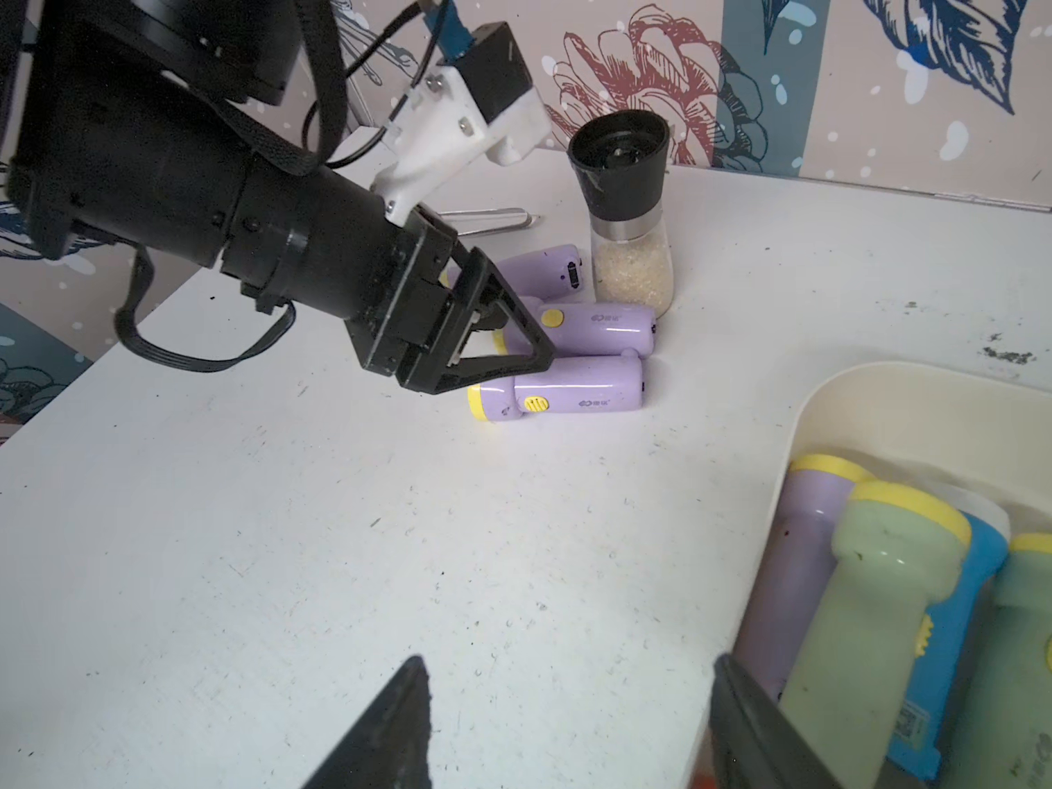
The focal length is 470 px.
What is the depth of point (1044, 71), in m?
0.332
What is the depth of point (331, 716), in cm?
27.1
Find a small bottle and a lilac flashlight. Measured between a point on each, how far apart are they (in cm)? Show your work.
Small bottle: at (618, 146), depth ≈ 29.8 cm
Lilac flashlight: at (599, 383), depth ≈ 31.4 cm
Gap in the image plane ≈ 14.0 cm
Depth gap = 31.4 − 29.8 = 1.6 cm
Total distance = √(gap in the image plane² + depth gap²) = √(14.0² + 1.6²) = 14.1 cm
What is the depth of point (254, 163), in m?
0.176
